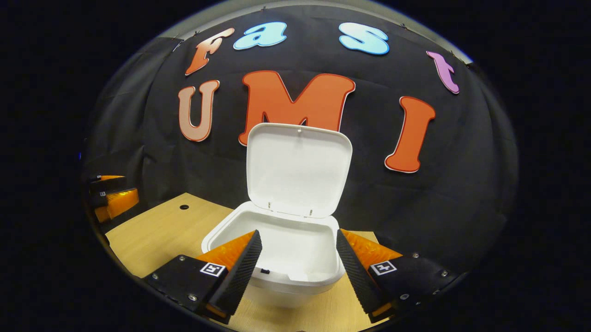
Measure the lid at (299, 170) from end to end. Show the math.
Real size ≈ 19.5 cm
Edge pixels: (247, 161), (346, 178)
Size in the image = √((346 - 247)² + (178 - 161)²) = 100 px
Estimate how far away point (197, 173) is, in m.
0.628
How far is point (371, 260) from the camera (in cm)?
7.8
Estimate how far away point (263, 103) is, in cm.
41.2
